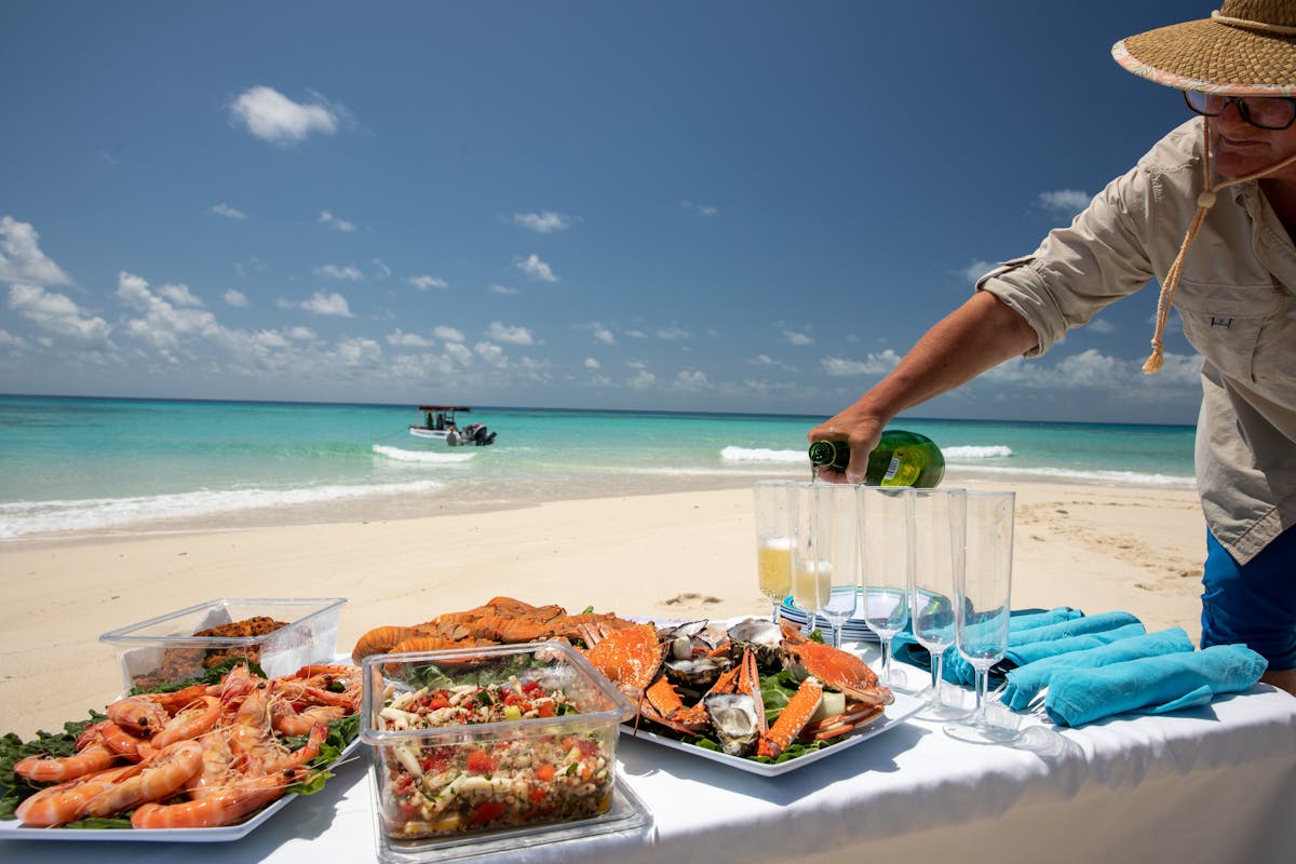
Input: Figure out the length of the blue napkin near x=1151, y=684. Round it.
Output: That's around 22 cm.
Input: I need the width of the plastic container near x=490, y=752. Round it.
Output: My estimate is 17 cm.
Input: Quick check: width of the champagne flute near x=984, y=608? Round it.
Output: Probably around 5 cm.
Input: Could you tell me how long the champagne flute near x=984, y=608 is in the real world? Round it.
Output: Roughly 21 cm at its longest.
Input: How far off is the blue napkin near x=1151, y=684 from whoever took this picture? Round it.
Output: The blue napkin near x=1151, y=684 sits about 81 cm away.
